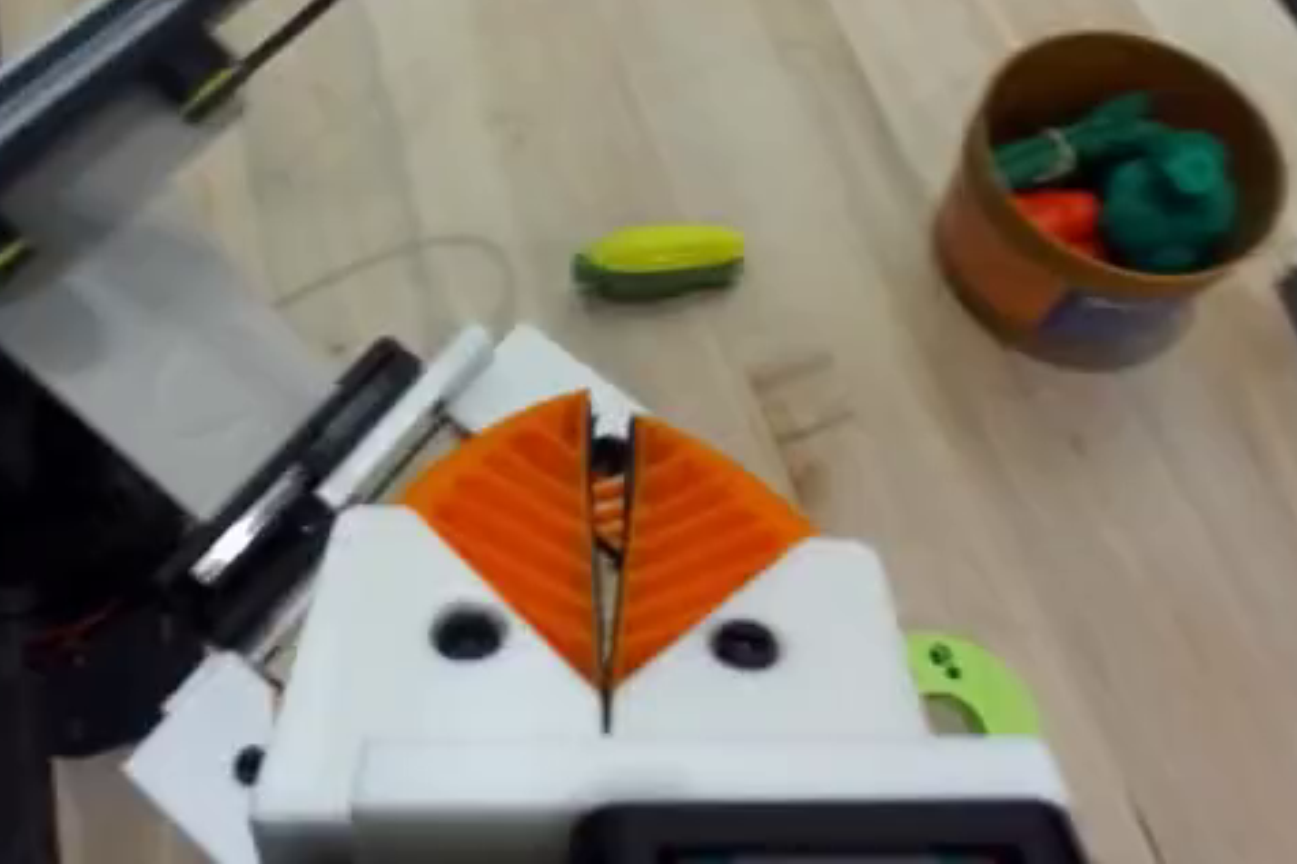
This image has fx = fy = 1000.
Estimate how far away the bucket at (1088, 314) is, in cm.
46.4
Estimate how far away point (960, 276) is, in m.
0.523
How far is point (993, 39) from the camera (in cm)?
61.4
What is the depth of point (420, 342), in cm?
52.5
